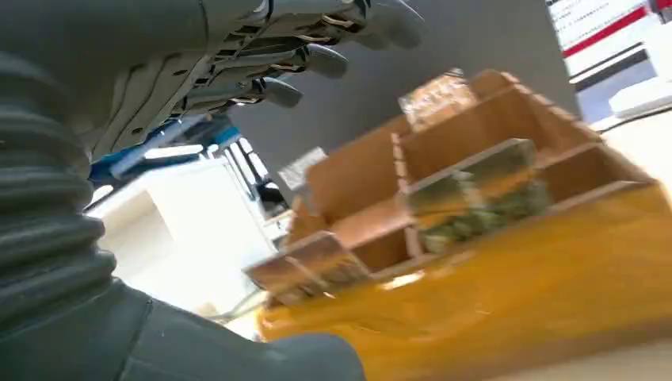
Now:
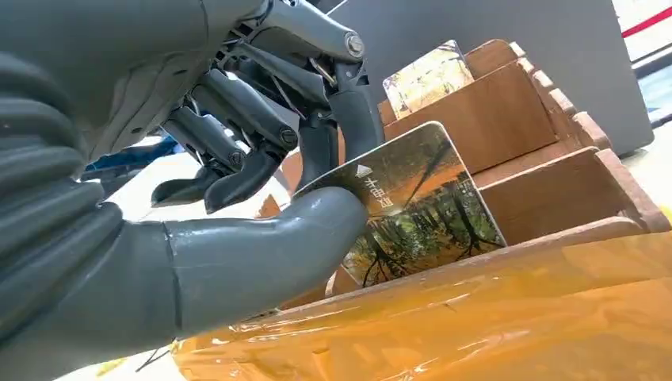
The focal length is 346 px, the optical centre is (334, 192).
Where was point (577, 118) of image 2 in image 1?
[575, 125]
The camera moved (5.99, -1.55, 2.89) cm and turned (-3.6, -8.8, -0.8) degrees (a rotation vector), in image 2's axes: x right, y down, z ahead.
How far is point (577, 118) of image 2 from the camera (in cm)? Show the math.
Match in image 1: (575, 125)
Lens distortion: small
With the camera's turn undone = (575, 125) rotated by (3.6, 8.8, 0.8) degrees = (670, 96)
Shift in x = 670 - 577 = 93 px
Pixels from centre = 670 - 334 = 336 px
Depth = (focal length × move right - pixels from centre × move ahead) / shift = (346 × 5.99 - 336 × 2.89) / 93 = (2072.54 - 971.04) / 93 = 1101.5 / 93 = 11.8 cm
